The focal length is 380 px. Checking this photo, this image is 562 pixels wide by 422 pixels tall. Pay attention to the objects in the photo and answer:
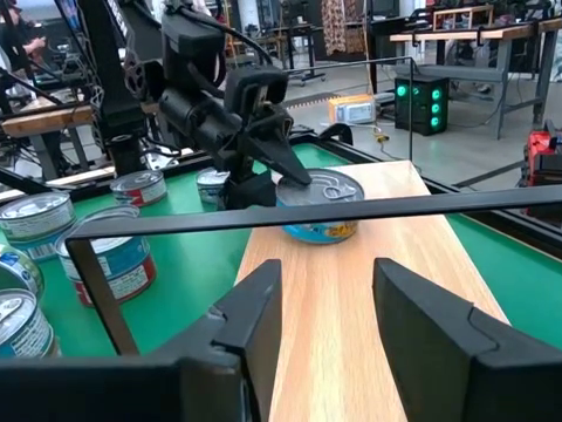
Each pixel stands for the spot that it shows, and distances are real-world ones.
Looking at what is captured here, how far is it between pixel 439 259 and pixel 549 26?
11.856 feet

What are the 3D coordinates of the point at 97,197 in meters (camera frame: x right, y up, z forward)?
(-0.336, 0.025, 0.707)

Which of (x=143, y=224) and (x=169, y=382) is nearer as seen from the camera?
(x=169, y=382)

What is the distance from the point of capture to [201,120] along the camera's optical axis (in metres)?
0.41

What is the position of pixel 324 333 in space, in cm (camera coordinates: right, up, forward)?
(3.0, -8.2, 25.7)

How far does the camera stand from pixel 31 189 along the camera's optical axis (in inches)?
27.40

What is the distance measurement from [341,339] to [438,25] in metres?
4.12

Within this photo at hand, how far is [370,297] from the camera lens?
0.28 meters

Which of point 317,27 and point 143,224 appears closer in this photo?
point 143,224

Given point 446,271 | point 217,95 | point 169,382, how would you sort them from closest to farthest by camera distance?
point 169,382, point 446,271, point 217,95

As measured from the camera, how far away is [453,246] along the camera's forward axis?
1.061 ft

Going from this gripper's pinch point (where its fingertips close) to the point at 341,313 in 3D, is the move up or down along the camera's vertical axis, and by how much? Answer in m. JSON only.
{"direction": "down", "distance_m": 0.055}

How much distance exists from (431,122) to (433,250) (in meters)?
3.73

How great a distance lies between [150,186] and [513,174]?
2869 mm

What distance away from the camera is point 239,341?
6.1 cm

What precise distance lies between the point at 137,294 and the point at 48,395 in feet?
1.30

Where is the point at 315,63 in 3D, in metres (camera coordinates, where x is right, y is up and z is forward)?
(0.480, 2.032, 5.259)

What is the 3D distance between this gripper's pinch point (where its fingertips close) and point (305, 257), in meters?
0.23

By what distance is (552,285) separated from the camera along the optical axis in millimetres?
330

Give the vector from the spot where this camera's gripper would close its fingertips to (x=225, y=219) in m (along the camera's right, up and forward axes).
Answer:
(-0.031, 0.015, 0.016)

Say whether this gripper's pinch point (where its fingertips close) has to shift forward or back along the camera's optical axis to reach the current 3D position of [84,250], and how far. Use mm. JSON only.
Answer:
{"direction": "forward", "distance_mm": 26}

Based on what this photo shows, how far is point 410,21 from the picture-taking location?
12.775ft

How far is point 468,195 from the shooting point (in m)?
0.12

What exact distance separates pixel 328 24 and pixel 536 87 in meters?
2.62

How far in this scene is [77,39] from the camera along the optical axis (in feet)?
1.92

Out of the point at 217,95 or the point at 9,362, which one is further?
the point at 217,95

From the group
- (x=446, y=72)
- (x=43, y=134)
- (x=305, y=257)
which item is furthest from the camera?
(x=446, y=72)
